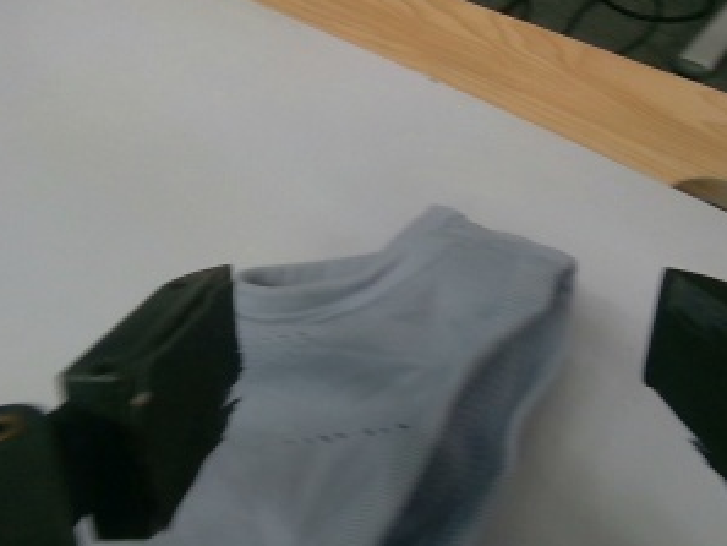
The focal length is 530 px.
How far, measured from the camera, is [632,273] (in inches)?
8.31

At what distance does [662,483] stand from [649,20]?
55.87 inches

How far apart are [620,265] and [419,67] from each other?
182 mm

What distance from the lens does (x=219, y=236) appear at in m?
0.249

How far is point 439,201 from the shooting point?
0.795 feet

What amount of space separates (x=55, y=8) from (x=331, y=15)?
19.5 cm

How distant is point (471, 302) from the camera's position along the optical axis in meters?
0.194

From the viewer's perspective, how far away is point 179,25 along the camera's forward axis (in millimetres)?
350

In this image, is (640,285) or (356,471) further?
(640,285)

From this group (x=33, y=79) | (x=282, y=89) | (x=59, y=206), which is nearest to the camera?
(x=59, y=206)

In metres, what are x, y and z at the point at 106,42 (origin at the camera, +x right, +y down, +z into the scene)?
(-0.166, -0.149, 0.350)

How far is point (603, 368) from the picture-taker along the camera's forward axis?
19.2 centimetres

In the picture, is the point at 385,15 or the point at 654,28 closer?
the point at 385,15

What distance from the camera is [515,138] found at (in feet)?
0.847

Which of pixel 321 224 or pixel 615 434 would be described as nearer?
pixel 615 434

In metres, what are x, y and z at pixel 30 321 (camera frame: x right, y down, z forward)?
(-0.144, 0.021, 0.237)

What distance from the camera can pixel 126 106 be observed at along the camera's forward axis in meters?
0.311

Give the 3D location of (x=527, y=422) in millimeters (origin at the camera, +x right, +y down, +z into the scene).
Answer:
(58, 53, 185)

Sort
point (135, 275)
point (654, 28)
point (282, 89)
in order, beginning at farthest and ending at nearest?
point (654, 28)
point (282, 89)
point (135, 275)

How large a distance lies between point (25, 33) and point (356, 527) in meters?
0.389

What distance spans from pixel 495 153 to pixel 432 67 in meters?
0.101

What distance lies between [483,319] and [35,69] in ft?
1.074

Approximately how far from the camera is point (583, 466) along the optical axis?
0.575 ft
